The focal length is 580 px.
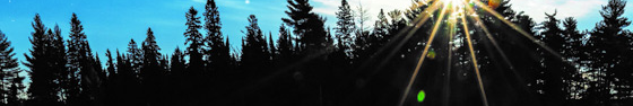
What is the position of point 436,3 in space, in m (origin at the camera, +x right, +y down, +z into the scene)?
(7.17, -2.89, 33.76)

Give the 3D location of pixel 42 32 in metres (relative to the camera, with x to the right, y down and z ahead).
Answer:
(-24.19, -1.81, 54.74)

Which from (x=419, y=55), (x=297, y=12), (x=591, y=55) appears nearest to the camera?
(x=419, y=55)

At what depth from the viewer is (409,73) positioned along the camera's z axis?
33013 mm

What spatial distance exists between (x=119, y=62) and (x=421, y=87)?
1201 inches

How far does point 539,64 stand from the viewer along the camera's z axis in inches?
1291

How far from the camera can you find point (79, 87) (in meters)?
53.5

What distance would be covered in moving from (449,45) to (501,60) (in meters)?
3.07

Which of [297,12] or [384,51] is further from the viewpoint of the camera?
[297,12]

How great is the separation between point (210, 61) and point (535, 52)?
1033 inches

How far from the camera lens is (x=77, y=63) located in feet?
188

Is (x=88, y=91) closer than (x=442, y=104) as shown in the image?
No

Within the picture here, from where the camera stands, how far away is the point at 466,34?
32.6 metres

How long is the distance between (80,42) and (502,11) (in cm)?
4232

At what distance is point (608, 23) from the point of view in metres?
39.4

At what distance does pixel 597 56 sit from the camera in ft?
127

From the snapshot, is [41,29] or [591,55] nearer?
[591,55]

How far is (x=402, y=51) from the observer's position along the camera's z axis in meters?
34.7

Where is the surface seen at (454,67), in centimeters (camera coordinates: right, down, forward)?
(796, 80, 3247)

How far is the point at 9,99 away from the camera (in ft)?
159

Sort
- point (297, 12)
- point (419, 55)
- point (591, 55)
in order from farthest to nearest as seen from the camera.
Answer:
1. point (297, 12)
2. point (591, 55)
3. point (419, 55)

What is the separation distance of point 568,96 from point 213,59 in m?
26.8

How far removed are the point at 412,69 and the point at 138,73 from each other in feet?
105
